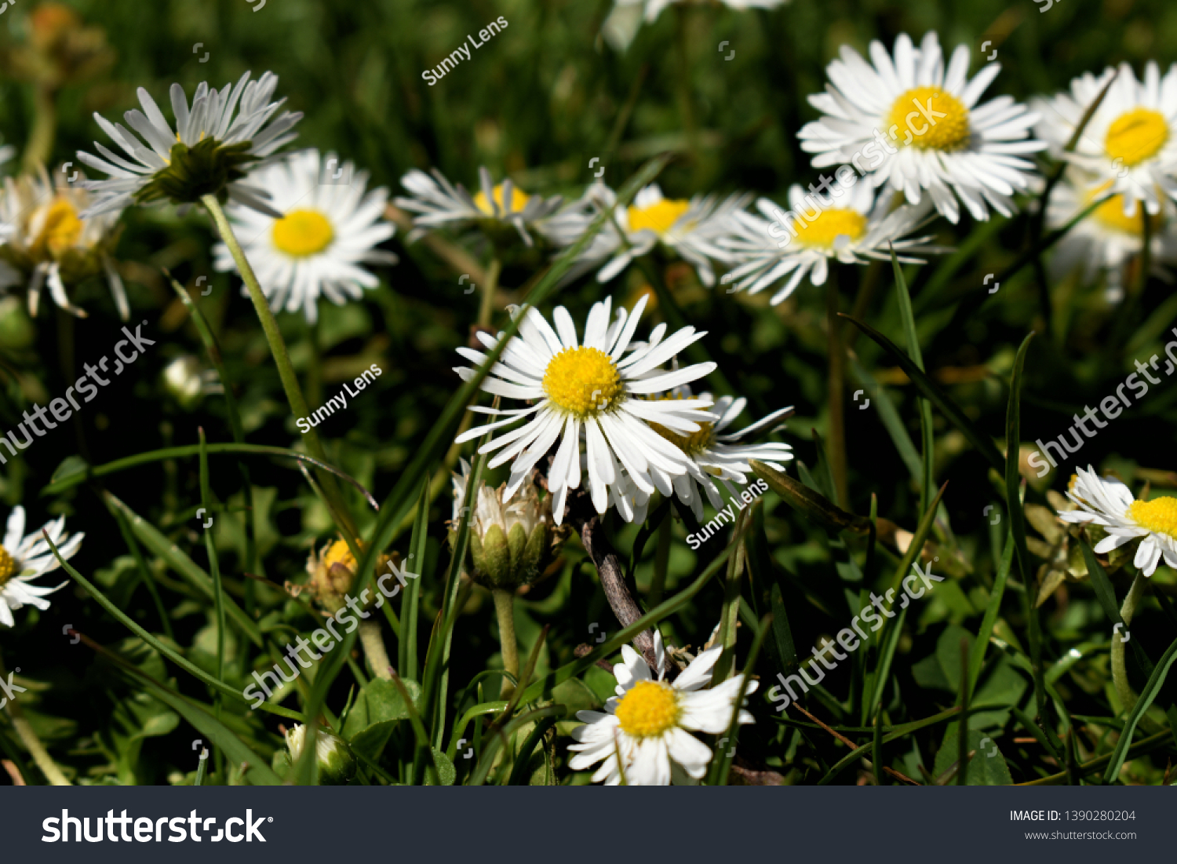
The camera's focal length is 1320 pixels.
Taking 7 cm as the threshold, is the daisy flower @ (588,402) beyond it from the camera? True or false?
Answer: true
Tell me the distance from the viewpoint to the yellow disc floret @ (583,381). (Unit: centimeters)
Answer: 11.7
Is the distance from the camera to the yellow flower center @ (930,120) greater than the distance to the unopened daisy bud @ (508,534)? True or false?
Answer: true
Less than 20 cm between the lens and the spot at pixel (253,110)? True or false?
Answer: true
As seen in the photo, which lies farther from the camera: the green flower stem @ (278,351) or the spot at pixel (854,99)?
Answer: spot at pixel (854,99)
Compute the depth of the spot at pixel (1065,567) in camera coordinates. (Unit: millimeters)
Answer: 126
